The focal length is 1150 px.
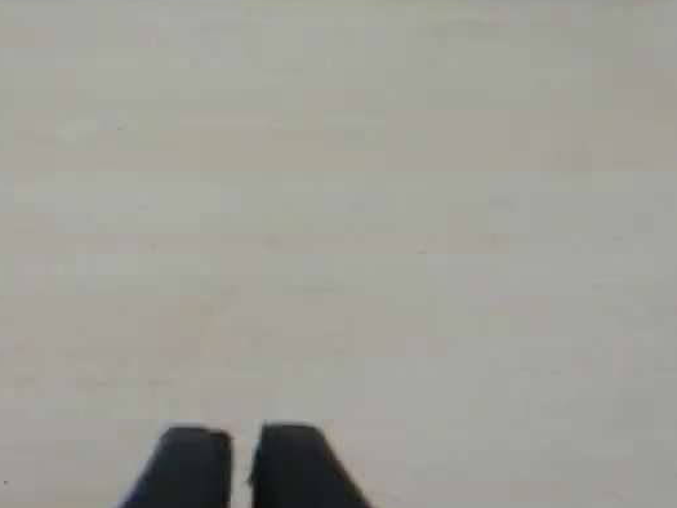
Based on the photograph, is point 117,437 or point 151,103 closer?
point 117,437

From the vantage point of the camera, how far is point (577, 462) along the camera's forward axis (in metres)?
0.378

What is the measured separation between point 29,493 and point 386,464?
0.112 metres

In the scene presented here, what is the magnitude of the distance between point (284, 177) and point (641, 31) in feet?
0.868

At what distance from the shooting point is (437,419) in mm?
389

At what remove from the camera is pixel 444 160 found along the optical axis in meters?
0.534

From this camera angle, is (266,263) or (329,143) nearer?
(266,263)

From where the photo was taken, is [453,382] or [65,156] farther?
[65,156]

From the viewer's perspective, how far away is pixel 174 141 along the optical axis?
1.751 ft

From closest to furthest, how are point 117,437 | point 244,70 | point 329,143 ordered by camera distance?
point 117,437, point 329,143, point 244,70

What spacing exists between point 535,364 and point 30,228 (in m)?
0.207

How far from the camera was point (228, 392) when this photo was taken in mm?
391

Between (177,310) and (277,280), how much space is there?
0.044 metres

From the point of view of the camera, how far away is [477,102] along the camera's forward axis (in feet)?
1.922

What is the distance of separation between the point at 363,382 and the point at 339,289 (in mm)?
54

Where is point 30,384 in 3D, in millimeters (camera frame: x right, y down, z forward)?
(-105, 45, 387)

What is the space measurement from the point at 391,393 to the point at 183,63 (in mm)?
271

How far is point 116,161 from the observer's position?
0.515 metres

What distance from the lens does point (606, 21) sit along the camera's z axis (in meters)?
0.679

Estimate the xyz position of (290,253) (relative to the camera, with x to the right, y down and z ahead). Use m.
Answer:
(-0.019, 0.000, 0.464)

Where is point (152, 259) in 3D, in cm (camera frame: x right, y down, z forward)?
(-7.4, 0.2, 45.4)

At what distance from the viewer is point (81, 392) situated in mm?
385

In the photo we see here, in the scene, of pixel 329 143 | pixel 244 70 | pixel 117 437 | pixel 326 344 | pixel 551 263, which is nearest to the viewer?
pixel 117 437
